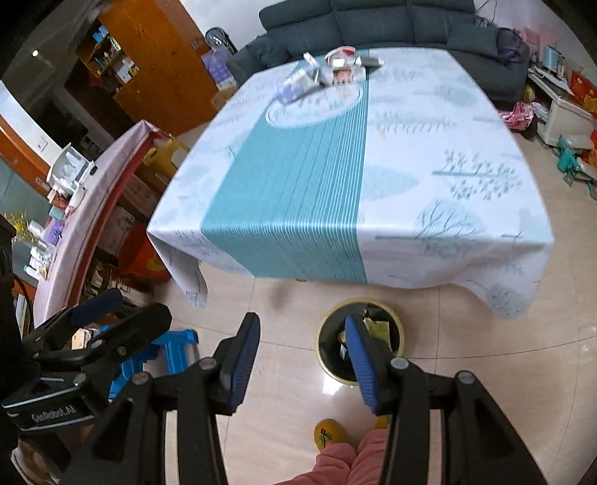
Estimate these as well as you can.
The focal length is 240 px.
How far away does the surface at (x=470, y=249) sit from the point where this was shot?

I'd say 20.3 centimetres.

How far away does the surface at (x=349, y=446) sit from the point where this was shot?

I'd say 53.3 centimetres.

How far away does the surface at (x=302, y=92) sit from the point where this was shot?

I'd say 41.3 centimetres.

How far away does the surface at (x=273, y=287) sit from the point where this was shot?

I'd say 99.6 centimetres.

